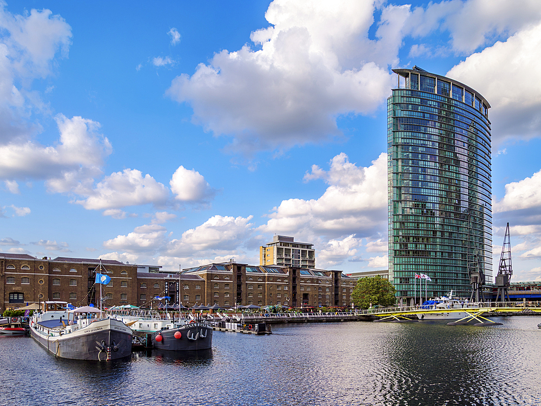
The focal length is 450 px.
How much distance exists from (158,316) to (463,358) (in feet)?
142

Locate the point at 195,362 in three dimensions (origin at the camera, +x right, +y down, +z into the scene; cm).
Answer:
(-870, 1837, 5134)

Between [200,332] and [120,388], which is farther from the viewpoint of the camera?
[200,332]

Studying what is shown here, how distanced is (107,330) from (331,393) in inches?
1031

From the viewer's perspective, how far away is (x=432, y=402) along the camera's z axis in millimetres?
34688

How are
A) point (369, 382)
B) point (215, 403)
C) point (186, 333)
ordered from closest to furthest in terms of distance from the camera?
1. point (215, 403)
2. point (369, 382)
3. point (186, 333)

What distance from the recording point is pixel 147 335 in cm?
6172

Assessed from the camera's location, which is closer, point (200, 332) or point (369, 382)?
point (369, 382)

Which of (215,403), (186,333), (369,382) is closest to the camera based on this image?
(215,403)

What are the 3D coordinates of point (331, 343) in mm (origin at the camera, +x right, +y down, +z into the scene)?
(9660, 22283, 70688)

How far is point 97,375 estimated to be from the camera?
140 feet

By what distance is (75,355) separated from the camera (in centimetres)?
5100

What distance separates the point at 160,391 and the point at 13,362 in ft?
79.7

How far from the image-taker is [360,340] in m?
74.9

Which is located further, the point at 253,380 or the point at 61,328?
the point at 61,328

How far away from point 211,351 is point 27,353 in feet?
77.7

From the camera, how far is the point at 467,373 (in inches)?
1804

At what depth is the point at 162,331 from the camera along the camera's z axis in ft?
198

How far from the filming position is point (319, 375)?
4438 centimetres

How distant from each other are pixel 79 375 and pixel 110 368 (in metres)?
3.85

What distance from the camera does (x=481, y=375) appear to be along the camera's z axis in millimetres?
44844

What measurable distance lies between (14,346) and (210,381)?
40.6m

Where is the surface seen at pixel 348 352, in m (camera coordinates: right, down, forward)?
(10.58, 20.25, 60.28)
